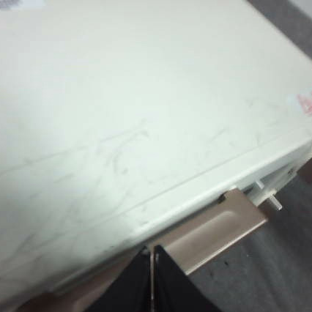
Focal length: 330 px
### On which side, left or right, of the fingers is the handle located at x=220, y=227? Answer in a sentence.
In the photo, the handle located at x=220, y=227 is found to the right of the gripper.

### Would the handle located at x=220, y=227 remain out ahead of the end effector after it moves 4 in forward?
No.

